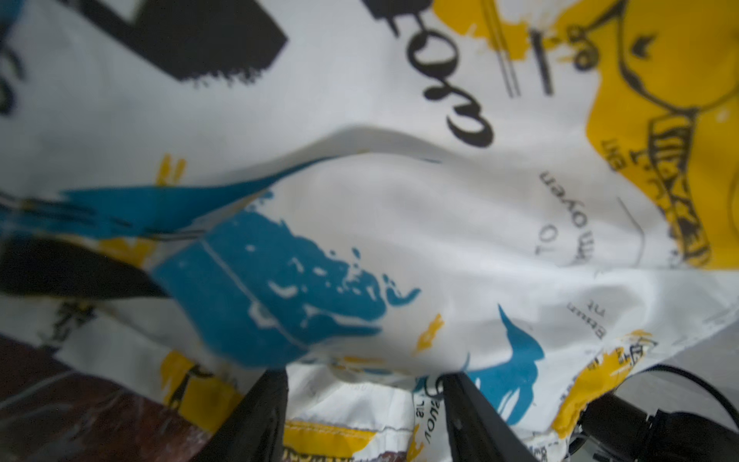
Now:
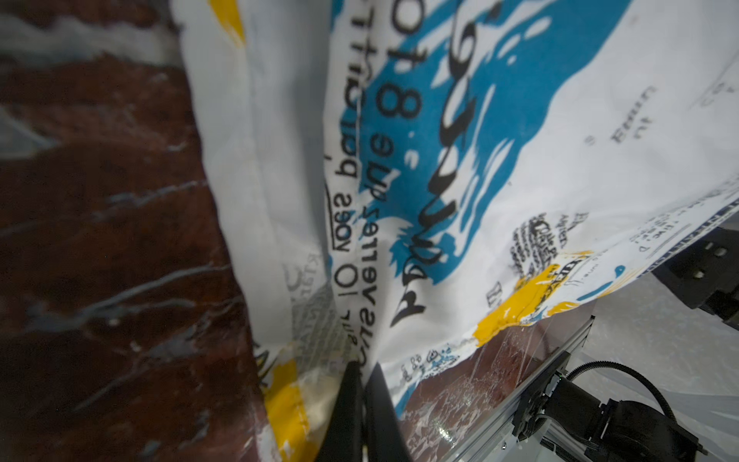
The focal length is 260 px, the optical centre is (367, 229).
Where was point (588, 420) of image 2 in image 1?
[633, 437]
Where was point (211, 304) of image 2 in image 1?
[92, 401]
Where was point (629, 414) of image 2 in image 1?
[681, 429]
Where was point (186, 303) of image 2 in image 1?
[60, 406]
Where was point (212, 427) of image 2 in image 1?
out of view
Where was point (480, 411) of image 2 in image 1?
hidden
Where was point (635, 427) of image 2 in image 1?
[686, 443]
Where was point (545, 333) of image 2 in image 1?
hidden
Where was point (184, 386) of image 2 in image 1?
out of view
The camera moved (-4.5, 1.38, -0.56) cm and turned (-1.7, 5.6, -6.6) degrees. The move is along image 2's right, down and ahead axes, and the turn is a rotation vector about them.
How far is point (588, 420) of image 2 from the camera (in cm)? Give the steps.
Match in image 1: (633, 437)
Lens distortion: small, but non-square pixels can throw off triangulation
Estimated depth ~ 36.2 cm
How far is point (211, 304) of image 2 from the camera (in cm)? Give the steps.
Match in image 1: (92, 401)
Lens distortion: small, but non-square pixels can throw off triangulation
Estimated depth ~ 7.0 cm
